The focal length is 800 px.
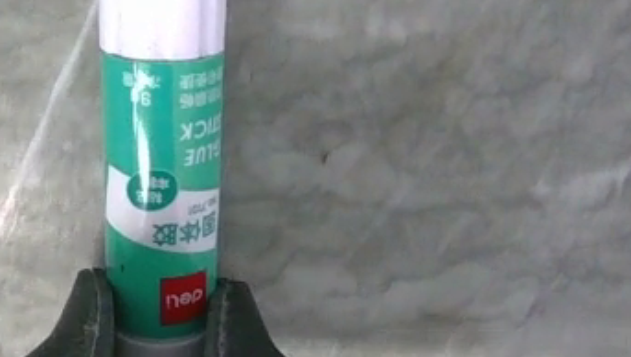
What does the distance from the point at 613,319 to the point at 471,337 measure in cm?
2.8

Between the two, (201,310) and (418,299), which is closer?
(201,310)

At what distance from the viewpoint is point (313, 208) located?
0.15 meters

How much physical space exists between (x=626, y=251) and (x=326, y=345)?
0.06 m

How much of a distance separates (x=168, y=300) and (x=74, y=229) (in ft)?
0.10

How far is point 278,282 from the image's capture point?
15.5 cm

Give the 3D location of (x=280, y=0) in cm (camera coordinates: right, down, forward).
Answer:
(-0.6, -3.0, 13.7)

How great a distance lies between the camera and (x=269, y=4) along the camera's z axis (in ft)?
0.45

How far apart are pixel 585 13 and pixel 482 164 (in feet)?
0.10

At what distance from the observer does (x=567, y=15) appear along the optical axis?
0.14 m

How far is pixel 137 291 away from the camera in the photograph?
0.13 meters

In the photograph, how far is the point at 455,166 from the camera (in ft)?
0.49

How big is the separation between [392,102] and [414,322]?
0.04m

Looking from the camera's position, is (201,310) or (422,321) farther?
(422,321)

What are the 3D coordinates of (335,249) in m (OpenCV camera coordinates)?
(0.003, 0.014, 0.154)

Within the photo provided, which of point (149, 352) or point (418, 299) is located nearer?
point (149, 352)

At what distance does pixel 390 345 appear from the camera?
0.16 meters

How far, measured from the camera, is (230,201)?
14.8 centimetres

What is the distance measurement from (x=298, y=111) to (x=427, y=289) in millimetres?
44

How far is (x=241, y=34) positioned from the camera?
0.452 ft

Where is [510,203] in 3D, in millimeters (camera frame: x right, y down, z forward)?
(36, 5, 154)
